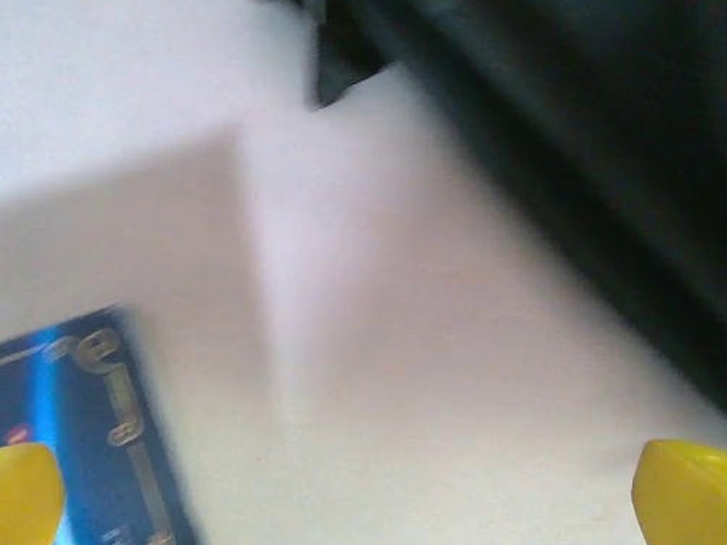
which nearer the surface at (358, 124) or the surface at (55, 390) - the surface at (55, 390)
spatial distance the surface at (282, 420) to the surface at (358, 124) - 0.105 metres
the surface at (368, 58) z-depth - 0.191 metres
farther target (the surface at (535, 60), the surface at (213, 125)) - the surface at (213, 125)
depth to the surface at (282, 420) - 0.182 metres
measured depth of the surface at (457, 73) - 0.177 metres
